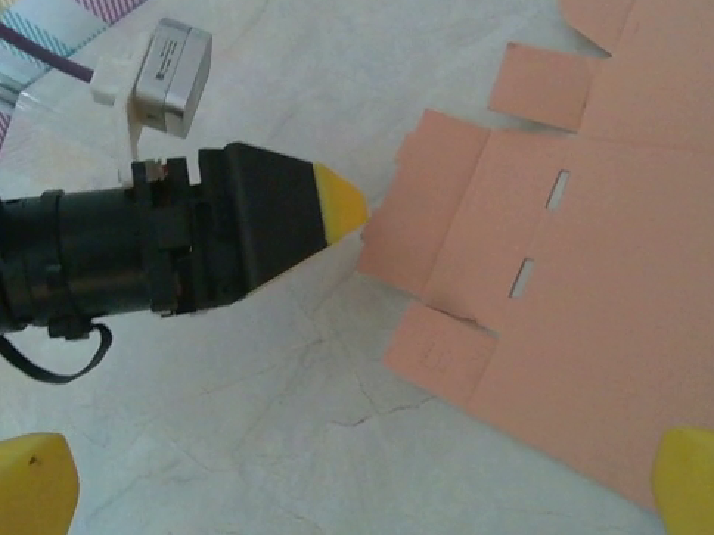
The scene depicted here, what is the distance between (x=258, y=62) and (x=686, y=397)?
38.4 cm

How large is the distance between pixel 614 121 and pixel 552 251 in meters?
0.07

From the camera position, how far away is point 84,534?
40.8cm

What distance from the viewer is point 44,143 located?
0.70 meters

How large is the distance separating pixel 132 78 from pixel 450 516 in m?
0.23

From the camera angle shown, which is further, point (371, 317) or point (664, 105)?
point (371, 317)

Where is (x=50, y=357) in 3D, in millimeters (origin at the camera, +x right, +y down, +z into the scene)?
(-275, 81, 519)

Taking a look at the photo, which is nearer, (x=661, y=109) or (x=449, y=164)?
(x=661, y=109)

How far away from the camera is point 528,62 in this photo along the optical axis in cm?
29.2

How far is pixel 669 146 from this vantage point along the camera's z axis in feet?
0.80

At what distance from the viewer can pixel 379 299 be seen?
0.32 meters

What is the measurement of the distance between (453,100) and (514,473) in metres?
0.20

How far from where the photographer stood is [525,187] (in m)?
0.28

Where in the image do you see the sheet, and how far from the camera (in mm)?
(670, 240), 234 mm

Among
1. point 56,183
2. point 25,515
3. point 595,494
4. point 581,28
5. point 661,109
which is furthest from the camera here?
point 56,183

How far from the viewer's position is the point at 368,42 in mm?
388

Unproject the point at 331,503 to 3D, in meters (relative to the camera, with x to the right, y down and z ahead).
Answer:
(-0.013, 0.118, 0.294)

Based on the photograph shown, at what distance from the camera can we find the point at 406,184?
0.33 meters
